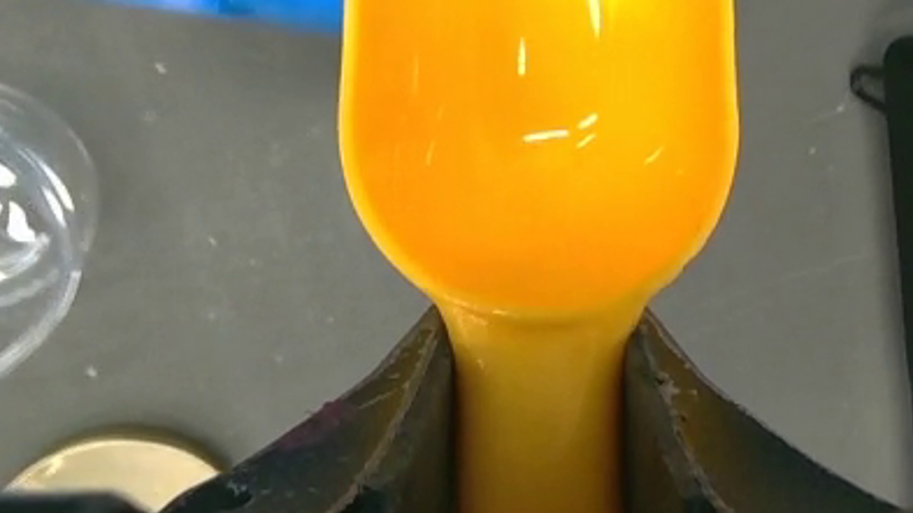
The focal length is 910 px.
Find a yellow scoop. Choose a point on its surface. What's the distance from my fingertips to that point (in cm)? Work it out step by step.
Where the fingertips would meet: pixel (543, 307), depth ≈ 14.9 cm
Yellow scoop: pixel (537, 82), depth ≈ 11.7 cm
Ahead = object depth - fingertip depth = 11.7 - 14.9 = -3.2 cm
Right of the fingertips ≈ 0.0 cm
Down from the fingertips ≈ -3.3 cm
Straight-line distance = √(ahead² + right² + down²) = √((-3.2)² + 0.0² + (-3.3)²) = 4.6 cm
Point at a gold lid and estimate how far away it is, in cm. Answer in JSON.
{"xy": [140, 467], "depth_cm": 33.2}
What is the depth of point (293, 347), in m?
0.342
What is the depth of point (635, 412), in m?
0.101
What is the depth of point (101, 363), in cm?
32.2
